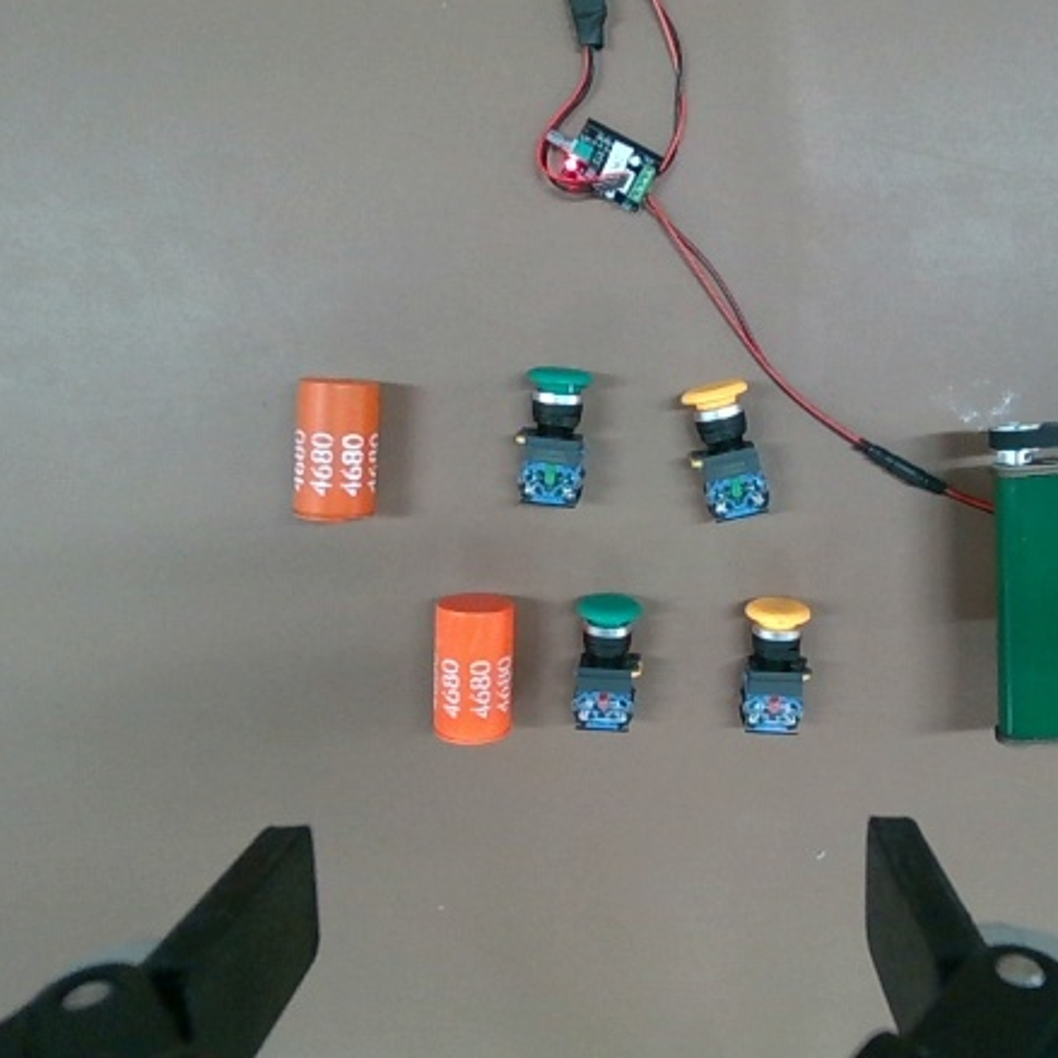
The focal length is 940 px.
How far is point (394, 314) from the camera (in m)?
0.555
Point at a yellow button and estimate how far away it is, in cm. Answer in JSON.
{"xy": [774, 613], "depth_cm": 55.4}
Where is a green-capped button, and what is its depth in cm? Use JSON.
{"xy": [608, 610], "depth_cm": 55.6}
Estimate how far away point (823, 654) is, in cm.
58.6
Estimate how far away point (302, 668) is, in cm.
58.7
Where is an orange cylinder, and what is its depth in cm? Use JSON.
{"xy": [473, 622], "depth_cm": 54.0}
